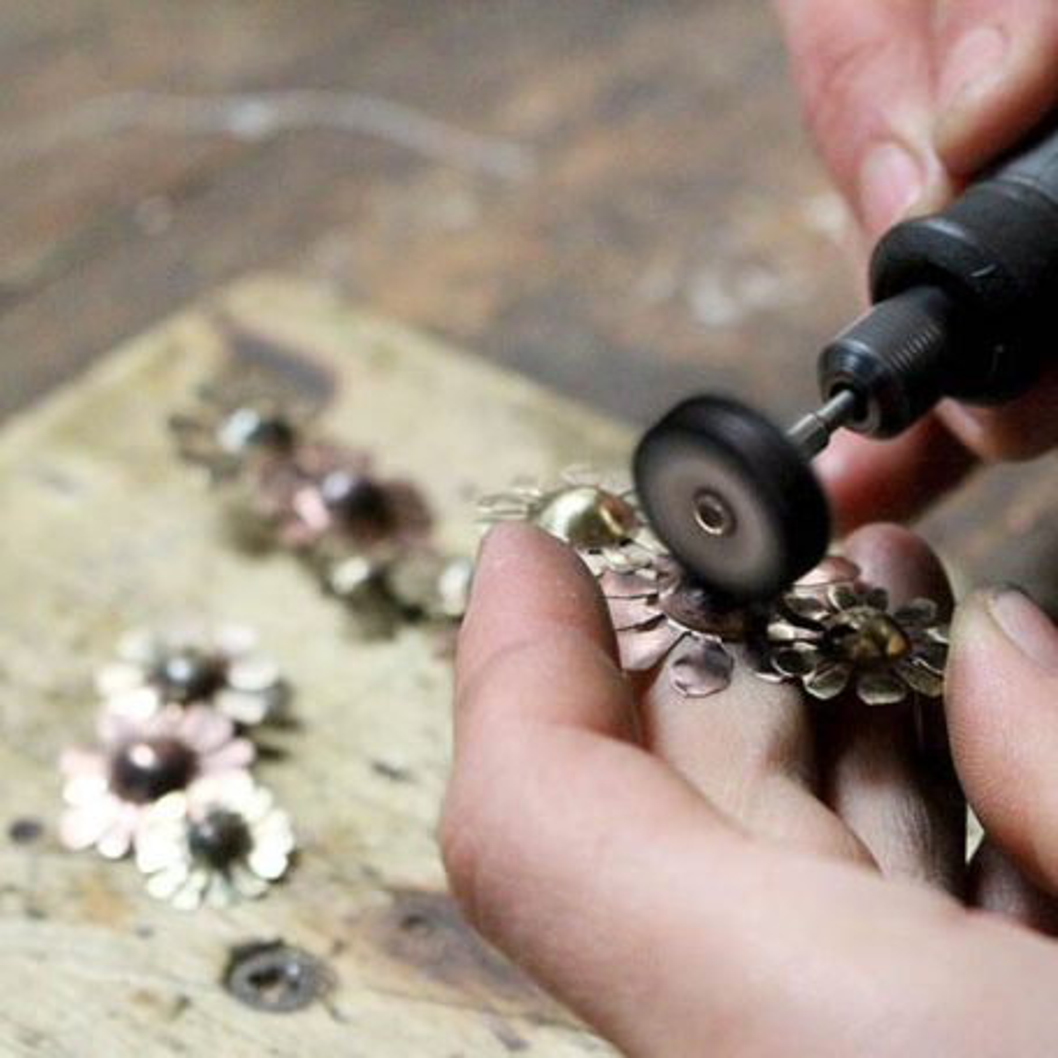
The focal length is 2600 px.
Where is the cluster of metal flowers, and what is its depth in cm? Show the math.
Position in the image: (720, 636)
Edges: (479, 511), (943, 687)
Apparent size = √((943 − 479)² + (687 − 511)²) = 496 px
Real size ≈ 5.3 cm
Depth = focal length × real size ÷ apparent size = 2600 × 5.3 ÷ 496 = 27.8 cm
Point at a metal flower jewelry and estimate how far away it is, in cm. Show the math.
Position in the image: (694, 622)
Edges: (616, 632), (854, 581)
Apparent size = √((854 − 616)² + (632 − 581)²) = 243 px
Real size ≈ 2.6 cm
Depth = focal length × real size ÷ apparent size = 2600 × 2.6 ÷ 243 = 27.8 cm
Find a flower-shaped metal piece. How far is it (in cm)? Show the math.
Position in the image: (140, 771)
Edges: (59, 829), (228, 718)
Apparent size = √((228 − 59)² + (829 − 718)²) = 202 px
Real size ≈ 2.4 cm
Depth = focal length × real size ÷ apparent size = 2600 × 2.4 ÷ 202 = 30.9 cm
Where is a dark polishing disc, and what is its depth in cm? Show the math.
Position in the image: (732, 497)
Edges: (664, 418), (796, 576)
Apparent size = √((796 − 664)² + (576 − 418)²) = 206 px
Real size ≈ 1.9 cm
Depth = focal length × real size ÷ apparent size = 2600 × 1.9 ÷ 206 = 24.0 cm
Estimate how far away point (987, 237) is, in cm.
26.7
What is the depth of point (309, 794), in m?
0.308
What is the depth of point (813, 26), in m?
0.337
